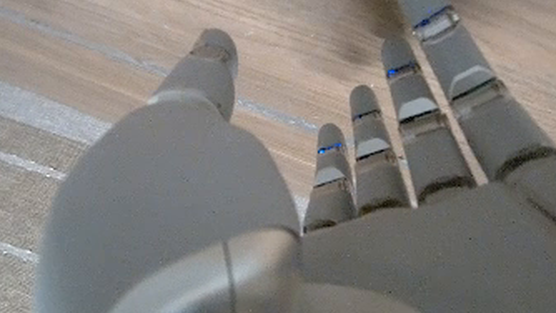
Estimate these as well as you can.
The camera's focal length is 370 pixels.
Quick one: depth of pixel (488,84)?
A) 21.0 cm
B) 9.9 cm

B) 9.9 cm

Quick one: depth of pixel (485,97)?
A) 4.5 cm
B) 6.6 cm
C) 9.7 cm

C) 9.7 cm

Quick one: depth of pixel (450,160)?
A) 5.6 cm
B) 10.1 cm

B) 10.1 cm

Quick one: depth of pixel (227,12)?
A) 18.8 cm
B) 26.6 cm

A) 18.8 cm

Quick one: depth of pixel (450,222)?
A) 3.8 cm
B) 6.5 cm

B) 6.5 cm

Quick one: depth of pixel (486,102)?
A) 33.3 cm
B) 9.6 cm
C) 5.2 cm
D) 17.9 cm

B) 9.6 cm

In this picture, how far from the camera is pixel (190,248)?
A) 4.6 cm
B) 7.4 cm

A) 4.6 cm

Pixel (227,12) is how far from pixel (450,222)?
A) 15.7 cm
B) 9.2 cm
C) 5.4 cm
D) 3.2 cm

A) 15.7 cm

